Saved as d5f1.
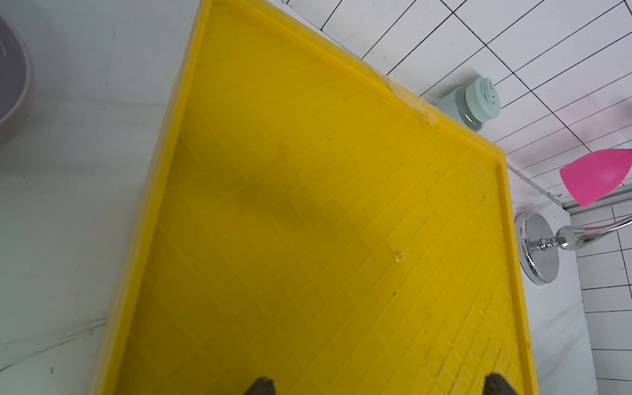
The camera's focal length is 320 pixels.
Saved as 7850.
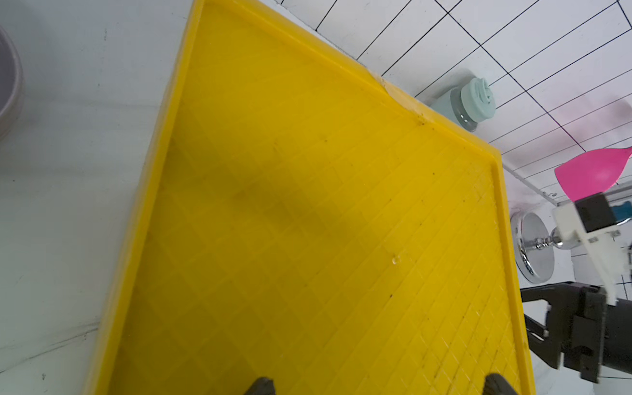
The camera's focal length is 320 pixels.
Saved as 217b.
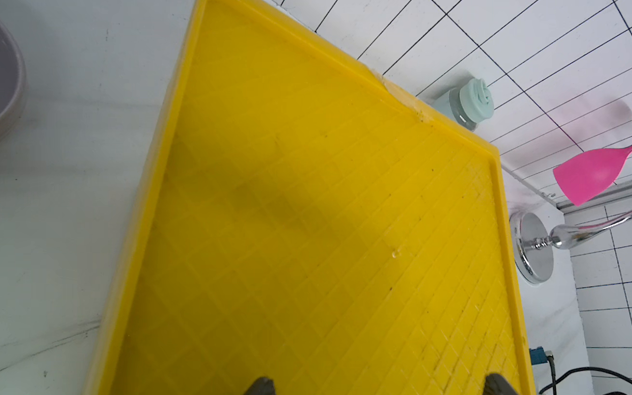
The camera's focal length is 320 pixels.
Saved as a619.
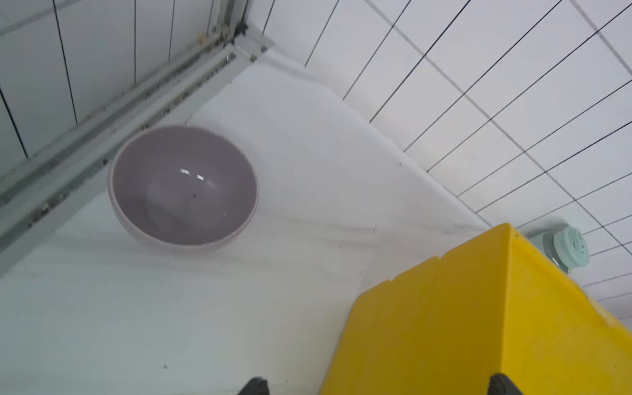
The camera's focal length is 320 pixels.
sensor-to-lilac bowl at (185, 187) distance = 35.6 cm
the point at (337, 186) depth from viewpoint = 44.9 cm
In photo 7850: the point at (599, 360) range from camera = 21.8 cm
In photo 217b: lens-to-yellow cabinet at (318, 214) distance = 13.2 cm
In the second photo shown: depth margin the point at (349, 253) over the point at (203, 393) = 3.8 cm
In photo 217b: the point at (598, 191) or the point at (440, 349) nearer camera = The point at (440, 349)
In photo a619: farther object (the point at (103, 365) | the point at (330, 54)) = The point at (330, 54)
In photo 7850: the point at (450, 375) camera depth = 14.3 cm
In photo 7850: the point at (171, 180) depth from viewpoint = 10.8 cm
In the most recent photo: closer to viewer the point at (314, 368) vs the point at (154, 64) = The point at (314, 368)
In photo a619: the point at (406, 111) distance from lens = 51.1 cm
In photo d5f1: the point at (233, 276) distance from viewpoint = 10.9 cm
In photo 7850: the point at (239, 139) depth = 12.4 cm
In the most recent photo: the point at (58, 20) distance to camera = 30.9 cm
